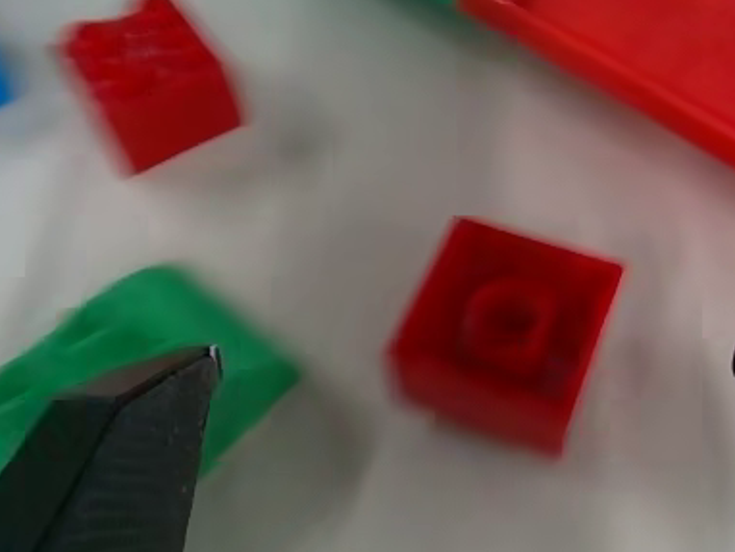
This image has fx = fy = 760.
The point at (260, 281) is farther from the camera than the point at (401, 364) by 0.04 meters.
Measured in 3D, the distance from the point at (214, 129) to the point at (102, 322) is 0.06 meters.
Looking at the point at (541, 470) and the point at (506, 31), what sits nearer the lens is the point at (541, 470).
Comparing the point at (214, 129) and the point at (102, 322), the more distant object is the point at (214, 129).
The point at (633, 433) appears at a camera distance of 0.13 meters.
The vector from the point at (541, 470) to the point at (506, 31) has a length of 0.09 meters.
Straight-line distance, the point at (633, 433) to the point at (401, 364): 0.05 meters.
